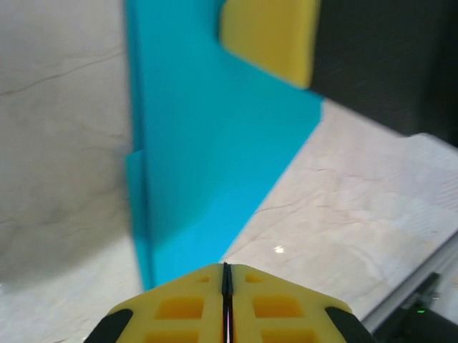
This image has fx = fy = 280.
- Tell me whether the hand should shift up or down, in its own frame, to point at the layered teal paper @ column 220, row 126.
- The gripper should go up.
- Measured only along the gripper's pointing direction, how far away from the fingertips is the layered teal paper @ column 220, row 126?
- Something like 43 mm.
